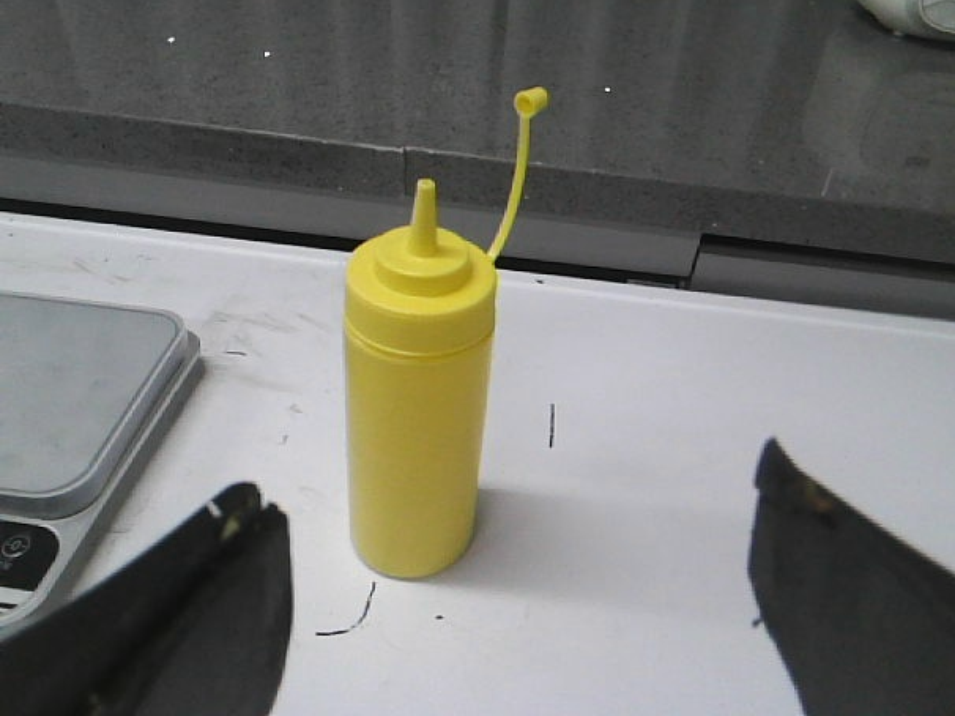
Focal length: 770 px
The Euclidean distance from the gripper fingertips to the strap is 22.7 centimetres.
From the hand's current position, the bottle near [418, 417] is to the left.
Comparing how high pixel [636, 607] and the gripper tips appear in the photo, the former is lower.
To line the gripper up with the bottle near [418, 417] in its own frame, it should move 3.7 centimetres to the left and 7.6 centimetres down.
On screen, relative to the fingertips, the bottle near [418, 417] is higher.
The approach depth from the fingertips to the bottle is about 18.1 centimetres.
